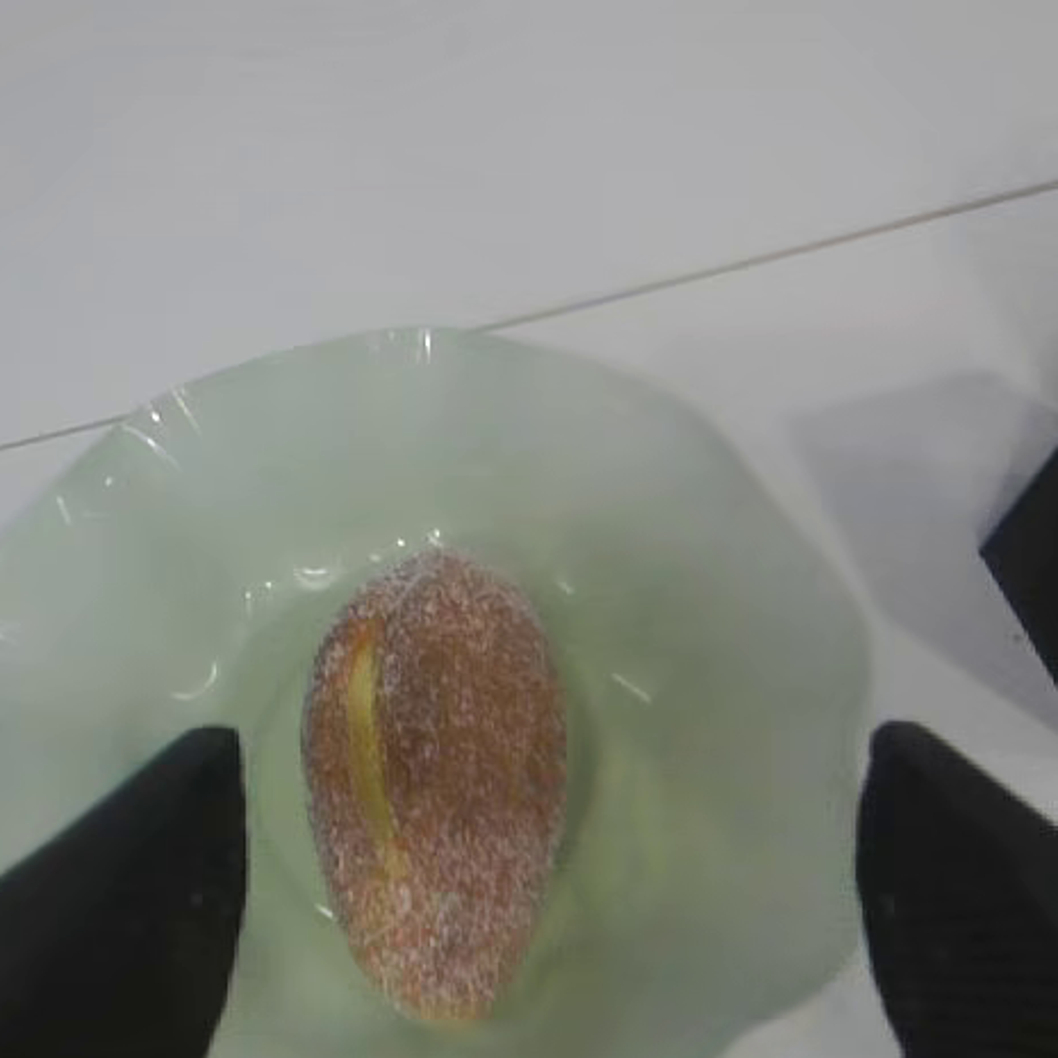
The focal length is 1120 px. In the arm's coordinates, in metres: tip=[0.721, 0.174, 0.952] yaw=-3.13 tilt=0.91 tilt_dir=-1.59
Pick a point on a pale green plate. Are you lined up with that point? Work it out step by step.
Pale green plate: pixel (158, 601)
Going straight down, the gripper lands at: (508, 1018)
Offset right in the picture: about -0.095 m
Offset up in the picture: about 0.095 m
Picture right, in the arm's axes = (cos(yaw), sin(yaw)) = (cos(-3.13), sin(-3.13)) = (-1.000, -0.012)
Picture up, in the arm's axes = (-sin(yaw), cos(yaw)) = (0.012, -1.000)
Move = offset right * picture right + offset up * picture up = -0.095 * (-1.000, -0.012) + 0.095 * (0.012, -1.000) = (0.096, -0.094) m
Target = tip + move = (0.721, 0.174) + (0.096, -0.094) = (0.817, 0.080) m
Distance to move = sqrt(0.096^2 + (-0.094)^2) = 0.134 m
Lined up (within 0.02 m)? 0.134 >= 0.02, so no
